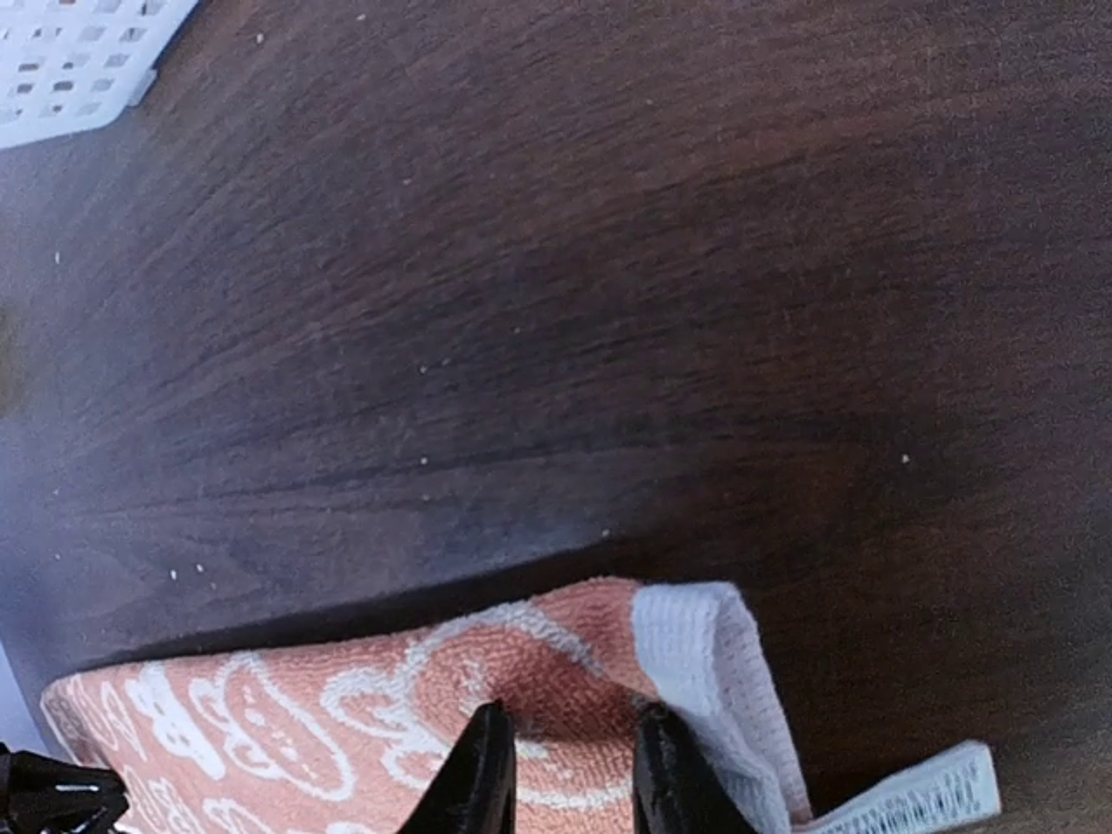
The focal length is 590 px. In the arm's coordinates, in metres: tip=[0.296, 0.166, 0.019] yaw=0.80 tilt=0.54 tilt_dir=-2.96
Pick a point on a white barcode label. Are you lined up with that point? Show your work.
White barcode label: at (947, 791)
Where the gripper would land: (574, 728)
Error right in the image ≈ 0.066 m
Error up in the image ≈ -0.006 m
Image right, in the arm's axes = (cos(yaw), sin(yaw)) = (cos(0.80), sin(0.80)) = (0.697, 0.717)
Image up, in the arm's axes = (-sin(yaw), cos(yaw)) = (-0.717, 0.697)
Move = error right × image right + error up × image up = 0.066 × (0.697, 0.717) + (-0.006) × (-0.717, 0.697) = (0.050, 0.043) m
Goal = tip + move = (0.296, 0.166) + (0.050, 0.043) = (0.346, 0.209) m
Distance to move = √(0.050² + 0.043²) = 0.066 m
Lined up (within 0.02 m)? 0.066 ≥ 0.02, so no
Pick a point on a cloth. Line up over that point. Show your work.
Cloth: at (310, 739)
Where the gripper would land: (574, 728)
Error right in the image ≈ -0.073 m
Error up in the image ≈ -0.030 m
Image right, in the arm's axes = (cos(yaw), sin(yaw)) = (cos(0.80), sin(0.80)) = (0.697, 0.717)
Image up, in the arm's axes = (-sin(yaw), cos(yaw)) = (-0.717, 0.697)
Move = error right × image right + error up × image up = -0.073 × (0.697, 0.717) + (-0.030) × (-0.717, 0.697) = (-0.029, -0.073) m
Goal = tip + move = (0.296, 0.166) + (-0.029, -0.073) = (0.267, 0.093) m
Distance to move = √((-0.029)² + (-0.073)²) = 0.079 m
Lined up before moving (within 0.02 m)? 0.079 ≥ 0.02, so no
